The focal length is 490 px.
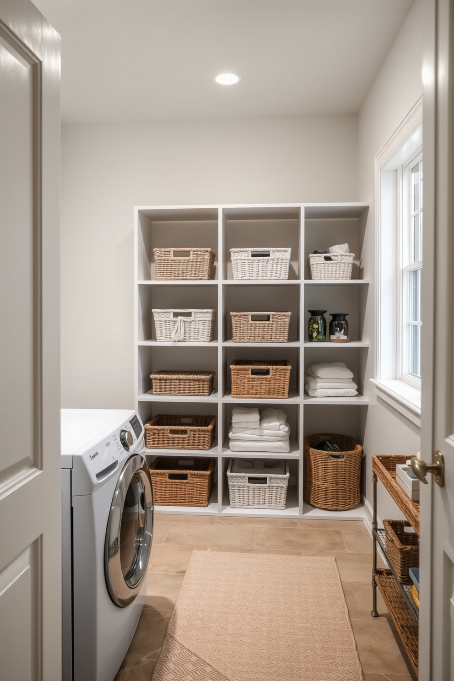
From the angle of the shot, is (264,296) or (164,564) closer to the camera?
(164,564)

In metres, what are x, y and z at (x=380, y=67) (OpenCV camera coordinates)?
(0.84, -1.50, 2.69)

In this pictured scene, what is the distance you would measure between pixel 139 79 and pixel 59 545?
8.63ft

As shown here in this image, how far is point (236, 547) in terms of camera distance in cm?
271

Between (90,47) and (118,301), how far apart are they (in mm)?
1598

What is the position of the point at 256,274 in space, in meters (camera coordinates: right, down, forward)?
(0.19, -0.41, 3.09)

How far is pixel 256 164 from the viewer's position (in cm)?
341

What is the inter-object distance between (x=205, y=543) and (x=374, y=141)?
2.51m

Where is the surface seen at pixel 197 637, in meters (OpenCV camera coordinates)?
(-0.12, 1.18, 1.95)

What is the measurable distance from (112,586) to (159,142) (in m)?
2.89

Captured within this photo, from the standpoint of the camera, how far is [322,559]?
2.59 meters

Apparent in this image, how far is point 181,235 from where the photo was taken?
3.50 m

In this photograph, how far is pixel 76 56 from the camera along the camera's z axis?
2.59 metres

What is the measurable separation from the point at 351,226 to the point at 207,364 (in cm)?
140

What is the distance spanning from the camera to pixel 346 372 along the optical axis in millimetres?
3131

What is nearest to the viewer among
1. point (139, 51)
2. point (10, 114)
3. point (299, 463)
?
point (10, 114)

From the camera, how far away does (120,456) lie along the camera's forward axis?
1.67m

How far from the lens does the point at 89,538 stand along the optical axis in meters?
1.43

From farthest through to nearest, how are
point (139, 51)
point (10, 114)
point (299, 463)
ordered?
point (299, 463) > point (139, 51) > point (10, 114)

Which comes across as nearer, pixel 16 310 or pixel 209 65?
pixel 16 310

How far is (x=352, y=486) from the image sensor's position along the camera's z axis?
10.2 feet

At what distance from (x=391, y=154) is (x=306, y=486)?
207cm

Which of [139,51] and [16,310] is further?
[139,51]
